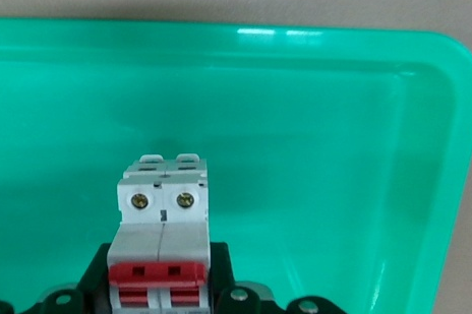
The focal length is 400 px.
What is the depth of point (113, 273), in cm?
13.4
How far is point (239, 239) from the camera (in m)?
0.243
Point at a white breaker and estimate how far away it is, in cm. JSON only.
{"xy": [160, 253], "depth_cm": 13.8}
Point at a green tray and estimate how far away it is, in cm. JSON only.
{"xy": [4, 126], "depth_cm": 22.1}
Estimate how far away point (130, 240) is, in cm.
14.6
